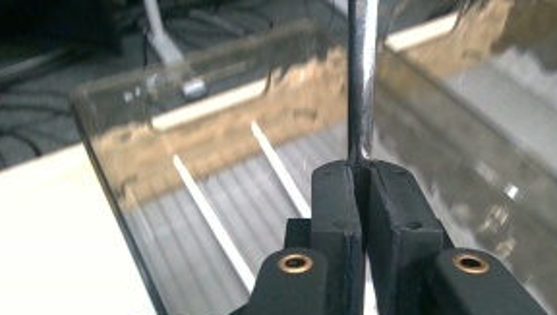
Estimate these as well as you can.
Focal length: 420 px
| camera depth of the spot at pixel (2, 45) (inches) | 55.0 |
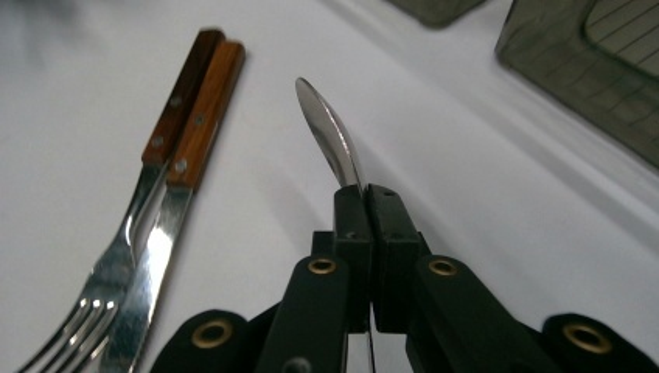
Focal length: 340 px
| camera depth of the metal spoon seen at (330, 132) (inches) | 4.3 |
